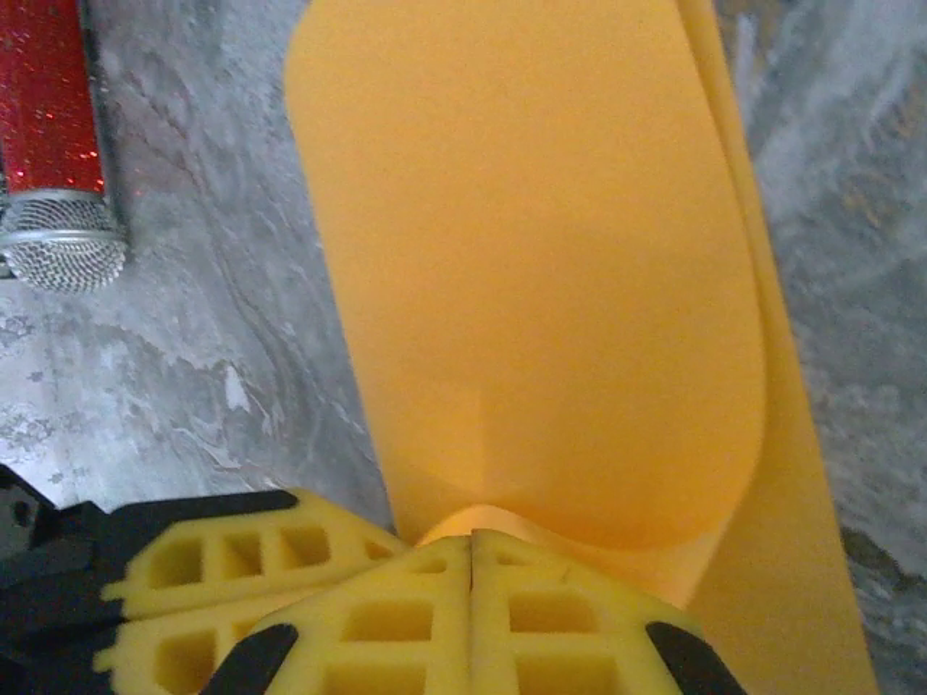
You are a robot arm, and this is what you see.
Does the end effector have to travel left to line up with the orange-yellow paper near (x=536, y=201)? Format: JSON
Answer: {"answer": false}
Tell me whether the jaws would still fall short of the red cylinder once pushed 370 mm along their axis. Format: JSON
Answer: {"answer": false}
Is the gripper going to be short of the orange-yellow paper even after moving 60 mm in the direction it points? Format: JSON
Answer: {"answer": false}
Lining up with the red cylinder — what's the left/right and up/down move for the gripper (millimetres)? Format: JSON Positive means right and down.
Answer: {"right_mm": -193, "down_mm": -61}
